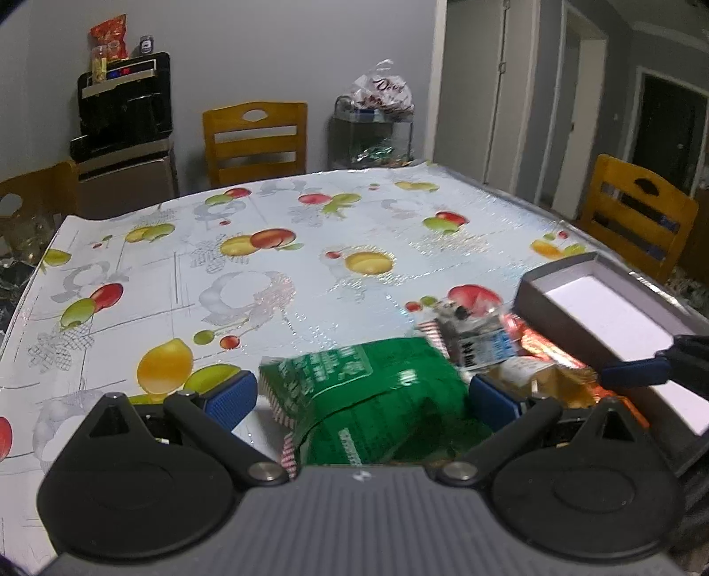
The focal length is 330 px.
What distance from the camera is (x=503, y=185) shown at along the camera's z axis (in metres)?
2.318

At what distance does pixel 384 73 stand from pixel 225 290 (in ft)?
4.319

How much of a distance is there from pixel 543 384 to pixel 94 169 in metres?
1.240

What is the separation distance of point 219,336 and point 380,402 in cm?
18.4

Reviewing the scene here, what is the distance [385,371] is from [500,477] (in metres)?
0.102

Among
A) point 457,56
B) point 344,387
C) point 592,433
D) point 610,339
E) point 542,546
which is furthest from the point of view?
point 457,56

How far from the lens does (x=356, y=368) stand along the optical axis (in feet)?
0.516

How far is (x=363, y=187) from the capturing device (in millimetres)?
615

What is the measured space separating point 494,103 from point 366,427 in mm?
2669

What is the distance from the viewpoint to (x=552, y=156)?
2533 mm

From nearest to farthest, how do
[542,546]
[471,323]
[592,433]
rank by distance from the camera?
[542,546] < [592,433] < [471,323]

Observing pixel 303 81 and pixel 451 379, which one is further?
pixel 303 81

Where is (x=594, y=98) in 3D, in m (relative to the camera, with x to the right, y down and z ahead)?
(2.312, -1.956, 2.189)

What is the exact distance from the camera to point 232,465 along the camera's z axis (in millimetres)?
61

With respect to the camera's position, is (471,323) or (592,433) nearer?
(592,433)

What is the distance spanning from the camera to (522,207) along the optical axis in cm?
53.4

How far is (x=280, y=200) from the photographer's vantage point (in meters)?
0.541

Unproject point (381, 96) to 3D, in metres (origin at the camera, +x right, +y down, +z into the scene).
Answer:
(0.092, -0.840, 1.206)

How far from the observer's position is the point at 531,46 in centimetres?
158.9

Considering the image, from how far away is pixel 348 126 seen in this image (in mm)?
1388

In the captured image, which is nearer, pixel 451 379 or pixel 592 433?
pixel 592 433

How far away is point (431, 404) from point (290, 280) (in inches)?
9.42

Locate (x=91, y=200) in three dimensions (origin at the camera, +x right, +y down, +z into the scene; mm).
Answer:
(-880, -315, 782)
